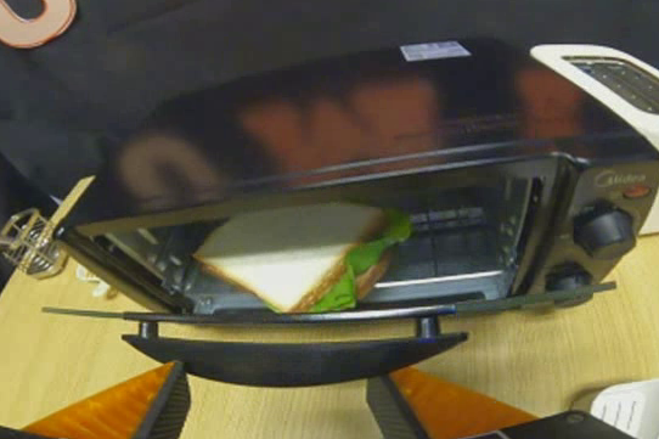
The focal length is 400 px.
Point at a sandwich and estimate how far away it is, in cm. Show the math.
Location: (303, 254)
Endpoints: (203, 267), (392, 252)
Span in the image = √((392 - 203)² + (267 - 252)²) = 190 px
True span ≈ 15.7 cm
Distance from the camera = focal length · true span / span in the image = 400 · 15.7 / 190 = 33.1 cm
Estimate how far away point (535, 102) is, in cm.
17.6
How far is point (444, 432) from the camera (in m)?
0.09
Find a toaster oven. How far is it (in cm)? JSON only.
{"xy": [433, 129], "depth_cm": 18.8}
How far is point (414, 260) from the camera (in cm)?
29.8
